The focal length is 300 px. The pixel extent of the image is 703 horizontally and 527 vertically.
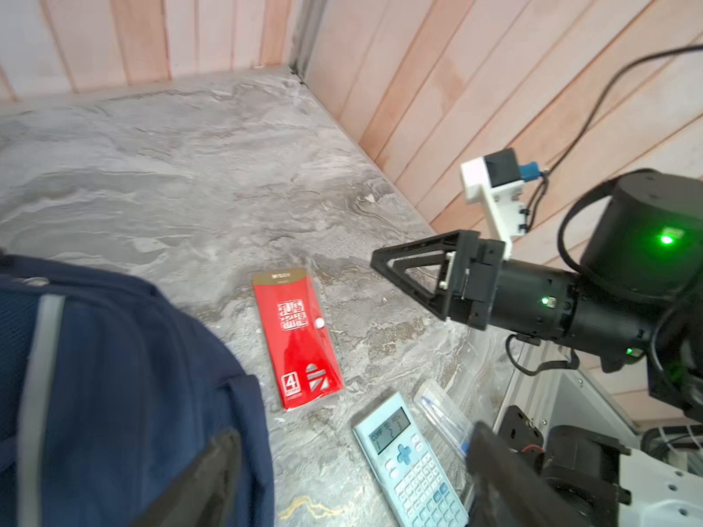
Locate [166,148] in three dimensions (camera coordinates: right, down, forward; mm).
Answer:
(-264, -153, 428)

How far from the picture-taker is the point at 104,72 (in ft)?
1.448

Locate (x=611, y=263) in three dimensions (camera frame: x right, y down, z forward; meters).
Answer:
(0.170, 0.000, 0.191)

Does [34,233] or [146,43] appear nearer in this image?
[34,233]

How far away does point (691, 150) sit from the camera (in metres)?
0.396

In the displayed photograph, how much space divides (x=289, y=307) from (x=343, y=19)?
1.804 feet

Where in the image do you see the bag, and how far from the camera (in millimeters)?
[98, 388], 204 millimeters

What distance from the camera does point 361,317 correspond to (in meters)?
0.436

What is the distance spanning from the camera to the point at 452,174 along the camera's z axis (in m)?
0.603

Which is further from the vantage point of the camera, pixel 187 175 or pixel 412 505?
pixel 187 175

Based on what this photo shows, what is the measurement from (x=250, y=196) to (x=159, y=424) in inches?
12.37

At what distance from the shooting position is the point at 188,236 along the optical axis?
383 millimetres

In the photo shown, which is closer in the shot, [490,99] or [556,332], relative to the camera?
[556,332]

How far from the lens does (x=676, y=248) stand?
16.6 centimetres

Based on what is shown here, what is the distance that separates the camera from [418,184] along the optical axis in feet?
2.161

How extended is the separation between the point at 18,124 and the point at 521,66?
0.687m

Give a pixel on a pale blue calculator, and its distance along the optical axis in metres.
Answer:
[409,460], 0.351 metres

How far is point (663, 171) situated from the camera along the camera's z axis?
1.377 ft

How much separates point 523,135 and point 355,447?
52.3 cm
